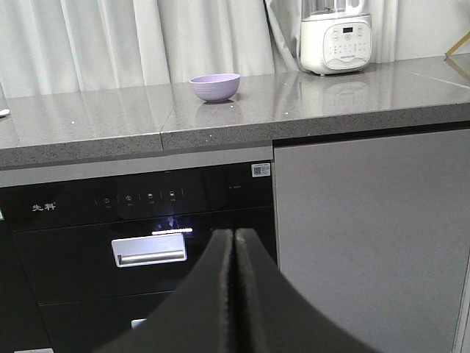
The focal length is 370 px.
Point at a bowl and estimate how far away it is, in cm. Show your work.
Position in the image: (213, 88)
Endpoints: (193, 90), (238, 86)
Span in the image = √((238 − 193)² + (90 − 86)²) = 45 px
Physical span ≈ 11.3 cm
Distance = focal length × physical span ÷ span in the image = 370 × 11.3 ÷ 45 = 92.9 cm
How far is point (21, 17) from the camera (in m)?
1.25
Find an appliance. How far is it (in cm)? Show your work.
Position in the image: (336, 26)
Endpoints: (301, 37), (371, 37)
Span in the image = 371 − 301 = 70 px
Physical span ≈ 21.8 cm
Distance = focal length × physical span ÷ span in the image = 370 × 21.8 ÷ 70 = 115.2 cm
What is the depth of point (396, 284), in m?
0.91
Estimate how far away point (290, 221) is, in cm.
84.1
